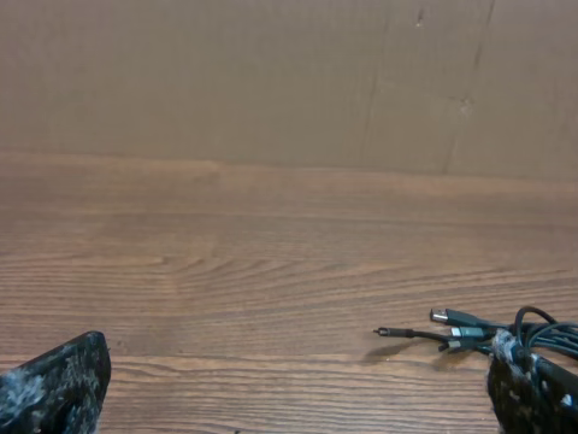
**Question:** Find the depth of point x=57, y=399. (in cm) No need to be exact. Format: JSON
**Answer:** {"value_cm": 8}

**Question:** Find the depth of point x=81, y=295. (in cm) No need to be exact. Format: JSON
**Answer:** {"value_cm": 34}

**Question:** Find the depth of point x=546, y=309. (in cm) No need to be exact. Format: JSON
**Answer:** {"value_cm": 36}

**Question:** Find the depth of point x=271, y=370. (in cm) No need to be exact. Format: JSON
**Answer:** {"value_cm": 29}

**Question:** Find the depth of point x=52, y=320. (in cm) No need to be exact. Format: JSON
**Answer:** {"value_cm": 31}

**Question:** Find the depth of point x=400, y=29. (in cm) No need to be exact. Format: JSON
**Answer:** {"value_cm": 52}

